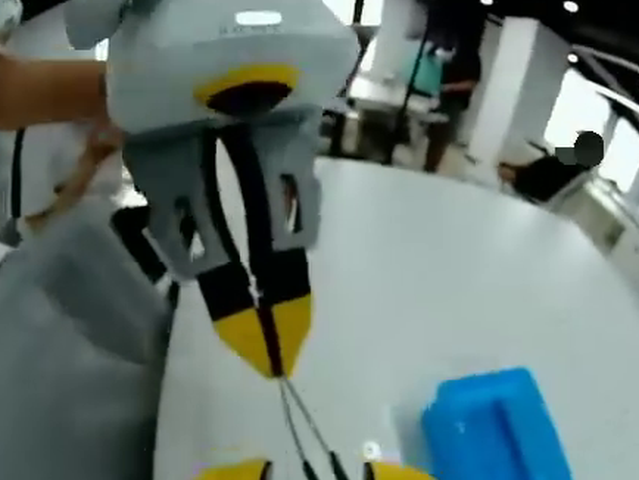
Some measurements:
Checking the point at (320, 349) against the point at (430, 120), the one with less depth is the point at (320, 349).
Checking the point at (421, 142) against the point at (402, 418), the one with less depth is the point at (402, 418).
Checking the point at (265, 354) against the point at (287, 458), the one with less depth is the point at (265, 354).
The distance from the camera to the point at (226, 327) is 13 cm.
